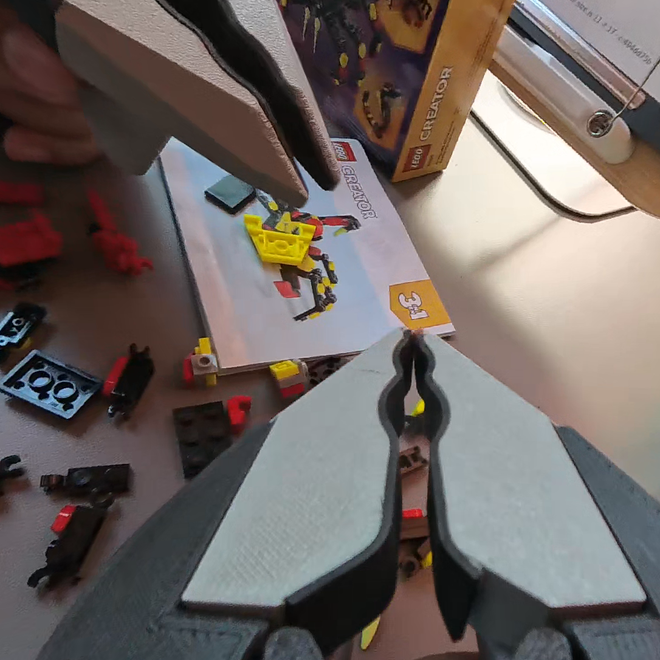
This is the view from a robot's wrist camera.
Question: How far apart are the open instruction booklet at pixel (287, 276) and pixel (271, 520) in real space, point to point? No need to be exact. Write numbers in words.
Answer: Fifteen centimetres.

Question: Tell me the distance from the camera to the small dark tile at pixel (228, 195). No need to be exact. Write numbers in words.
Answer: Twenty-four centimetres.

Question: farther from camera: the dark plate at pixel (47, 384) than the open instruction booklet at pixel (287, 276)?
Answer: No.

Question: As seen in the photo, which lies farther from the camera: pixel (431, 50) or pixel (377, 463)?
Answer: Pixel (431, 50).

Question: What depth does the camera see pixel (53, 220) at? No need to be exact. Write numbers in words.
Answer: Twenty-two centimetres.

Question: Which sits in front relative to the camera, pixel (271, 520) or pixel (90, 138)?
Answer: Pixel (271, 520).

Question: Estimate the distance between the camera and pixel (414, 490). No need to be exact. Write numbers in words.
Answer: Seventeen centimetres.

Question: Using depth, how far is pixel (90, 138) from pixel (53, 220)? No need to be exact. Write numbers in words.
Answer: Four centimetres.

